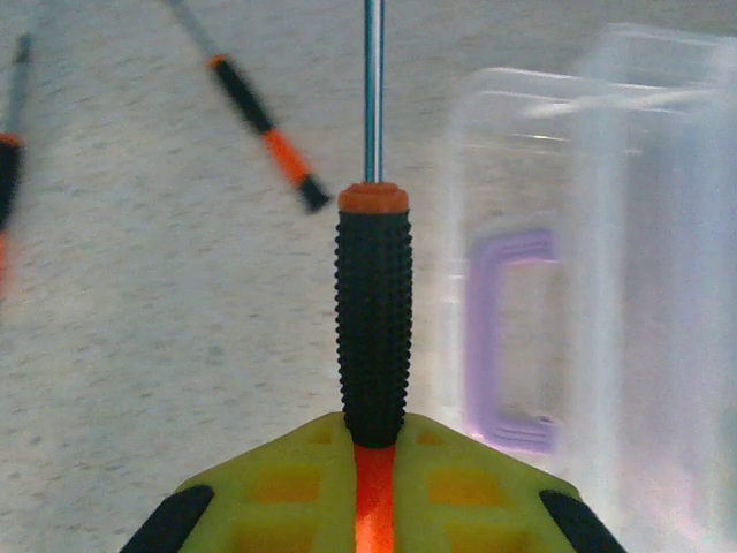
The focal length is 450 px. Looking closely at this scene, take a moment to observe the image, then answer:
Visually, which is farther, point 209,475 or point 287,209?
point 287,209

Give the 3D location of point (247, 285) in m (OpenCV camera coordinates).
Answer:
(-0.065, 0.005, 0.239)

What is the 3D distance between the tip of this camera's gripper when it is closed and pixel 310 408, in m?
0.16

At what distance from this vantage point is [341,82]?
0.25m

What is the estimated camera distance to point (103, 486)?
0.22 metres

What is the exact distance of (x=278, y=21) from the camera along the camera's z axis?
243mm

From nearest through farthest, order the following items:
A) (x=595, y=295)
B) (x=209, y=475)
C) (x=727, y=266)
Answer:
(x=209, y=475) < (x=595, y=295) < (x=727, y=266)

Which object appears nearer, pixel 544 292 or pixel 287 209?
pixel 287 209

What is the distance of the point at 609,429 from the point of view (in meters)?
0.28

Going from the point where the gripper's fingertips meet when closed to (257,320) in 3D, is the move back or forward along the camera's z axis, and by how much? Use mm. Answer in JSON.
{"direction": "forward", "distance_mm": 147}

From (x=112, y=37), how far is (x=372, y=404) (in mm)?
245

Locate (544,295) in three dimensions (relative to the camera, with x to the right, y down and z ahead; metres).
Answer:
(0.108, 0.012, 0.275)

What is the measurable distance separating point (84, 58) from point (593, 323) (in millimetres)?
323

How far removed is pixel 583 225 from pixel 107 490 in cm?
30.7

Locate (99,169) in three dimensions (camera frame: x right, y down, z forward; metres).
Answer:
(-0.136, -0.053, 0.224)

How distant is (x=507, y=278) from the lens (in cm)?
27.0

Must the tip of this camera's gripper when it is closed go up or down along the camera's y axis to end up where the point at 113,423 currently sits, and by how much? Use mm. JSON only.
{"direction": "down", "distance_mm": 40}

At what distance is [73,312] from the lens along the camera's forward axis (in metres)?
0.22

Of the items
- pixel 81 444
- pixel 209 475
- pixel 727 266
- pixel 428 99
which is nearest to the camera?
pixel 209 475

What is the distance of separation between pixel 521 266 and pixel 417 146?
0.312 feet

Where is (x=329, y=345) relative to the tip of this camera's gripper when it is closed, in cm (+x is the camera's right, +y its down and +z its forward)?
(-2.3, 0.4, 15.5)

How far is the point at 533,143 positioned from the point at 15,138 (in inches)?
10.98

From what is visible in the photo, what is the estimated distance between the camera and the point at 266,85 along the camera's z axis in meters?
0.24

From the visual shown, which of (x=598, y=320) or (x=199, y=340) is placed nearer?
(x=199, y=340)

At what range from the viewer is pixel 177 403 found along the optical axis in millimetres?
231

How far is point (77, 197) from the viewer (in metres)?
0.22

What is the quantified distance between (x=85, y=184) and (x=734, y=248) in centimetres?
40.3
